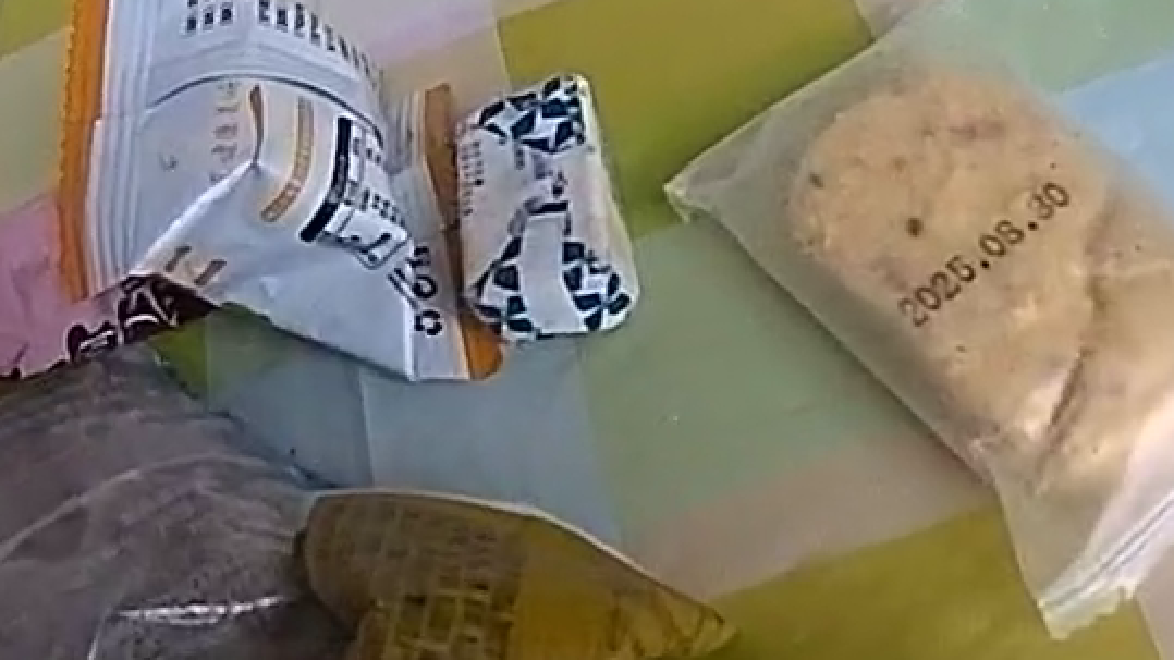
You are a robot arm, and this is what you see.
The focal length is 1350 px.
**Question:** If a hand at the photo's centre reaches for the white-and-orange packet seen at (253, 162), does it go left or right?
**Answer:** Left

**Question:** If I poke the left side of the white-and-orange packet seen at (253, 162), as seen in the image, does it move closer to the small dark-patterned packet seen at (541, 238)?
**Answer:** Yes

